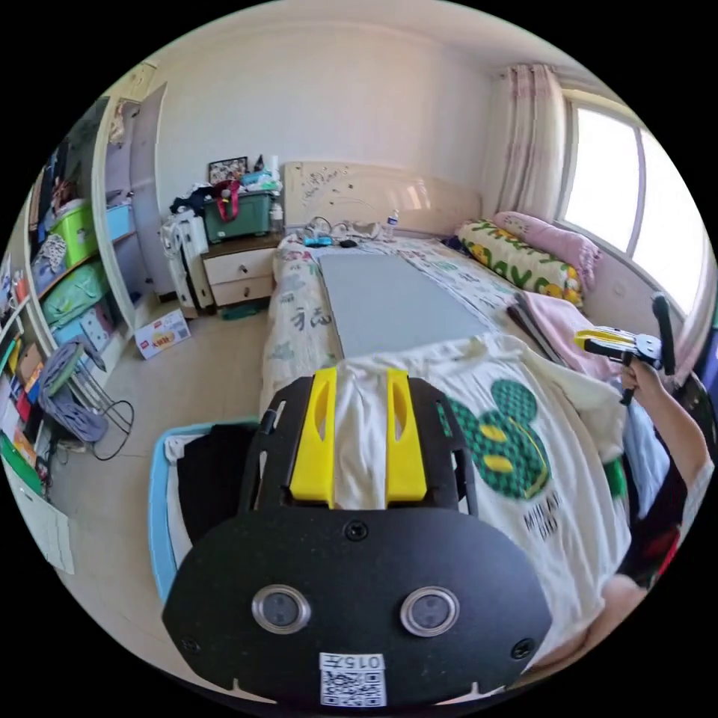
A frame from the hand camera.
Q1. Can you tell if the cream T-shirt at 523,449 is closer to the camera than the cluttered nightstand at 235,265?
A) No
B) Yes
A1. B

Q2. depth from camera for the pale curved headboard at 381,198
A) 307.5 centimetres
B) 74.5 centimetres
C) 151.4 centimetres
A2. C

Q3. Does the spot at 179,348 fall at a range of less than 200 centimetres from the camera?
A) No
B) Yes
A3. B

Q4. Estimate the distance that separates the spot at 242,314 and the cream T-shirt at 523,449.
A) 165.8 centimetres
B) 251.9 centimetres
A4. A

